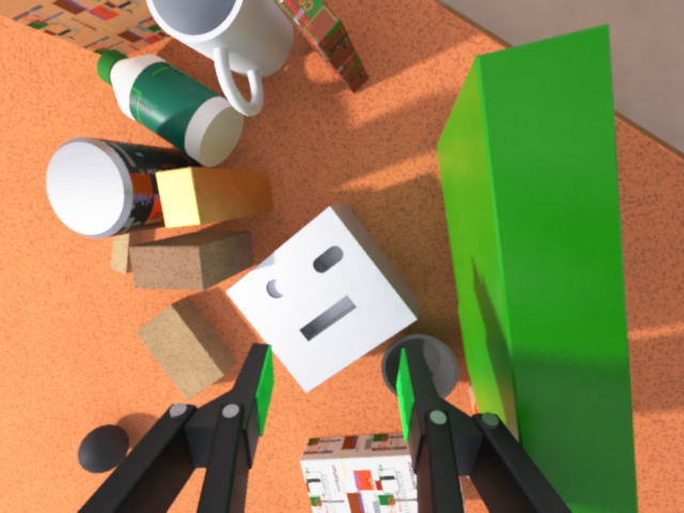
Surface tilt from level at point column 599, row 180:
0 deg
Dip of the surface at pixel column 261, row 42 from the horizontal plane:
89 deg
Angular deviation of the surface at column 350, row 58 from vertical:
0 deg
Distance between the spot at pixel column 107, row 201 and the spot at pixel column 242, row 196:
9.5 cm
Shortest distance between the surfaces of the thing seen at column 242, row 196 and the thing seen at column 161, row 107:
2.0 cm
